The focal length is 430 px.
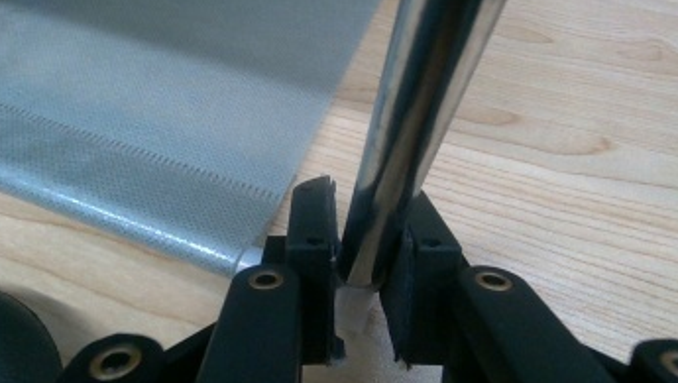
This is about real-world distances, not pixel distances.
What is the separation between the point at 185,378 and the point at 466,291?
45mm

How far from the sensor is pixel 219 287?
0.12 m

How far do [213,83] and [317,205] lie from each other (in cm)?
9.3

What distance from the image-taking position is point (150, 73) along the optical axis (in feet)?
0.52

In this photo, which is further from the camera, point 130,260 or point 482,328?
point 130,260

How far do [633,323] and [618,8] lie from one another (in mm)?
165

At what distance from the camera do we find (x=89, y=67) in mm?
158

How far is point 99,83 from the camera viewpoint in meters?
0.15

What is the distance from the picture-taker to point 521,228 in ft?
0.45

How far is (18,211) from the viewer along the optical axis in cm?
12.3

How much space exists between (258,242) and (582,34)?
17.8cm

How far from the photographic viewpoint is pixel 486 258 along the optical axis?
0.13 metres

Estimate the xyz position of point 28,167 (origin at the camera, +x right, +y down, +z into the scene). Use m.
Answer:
(-0.099, -0.008, 0.129)

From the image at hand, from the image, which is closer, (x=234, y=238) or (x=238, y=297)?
(x=238, y=297)

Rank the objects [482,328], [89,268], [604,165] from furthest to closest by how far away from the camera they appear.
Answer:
1. [604,165]
2. [89,268]
3. [482,328]

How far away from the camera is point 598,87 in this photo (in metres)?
0.18

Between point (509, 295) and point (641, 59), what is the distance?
17.9 cm

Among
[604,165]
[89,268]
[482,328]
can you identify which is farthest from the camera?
[604,165]

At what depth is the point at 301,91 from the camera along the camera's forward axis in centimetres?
16.2

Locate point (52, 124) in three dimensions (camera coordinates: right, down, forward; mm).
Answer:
(-99, -23, 140)

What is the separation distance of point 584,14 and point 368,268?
196 millimetres

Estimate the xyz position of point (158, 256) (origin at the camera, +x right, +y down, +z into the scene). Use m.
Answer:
(-0.053, 0.019, 0.121)

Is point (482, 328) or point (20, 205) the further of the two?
point (20, 205)
